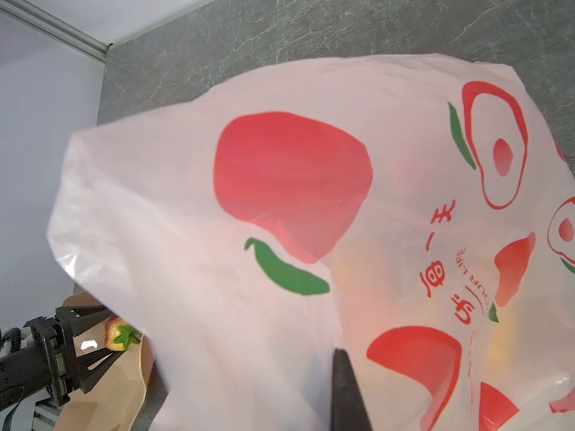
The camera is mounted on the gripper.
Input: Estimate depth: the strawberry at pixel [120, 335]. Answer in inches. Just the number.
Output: 19.2
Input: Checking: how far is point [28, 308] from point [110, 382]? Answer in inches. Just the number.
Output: 11.4
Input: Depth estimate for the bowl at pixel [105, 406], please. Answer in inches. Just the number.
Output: 21.0
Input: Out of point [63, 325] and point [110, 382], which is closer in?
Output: point [63, 325]
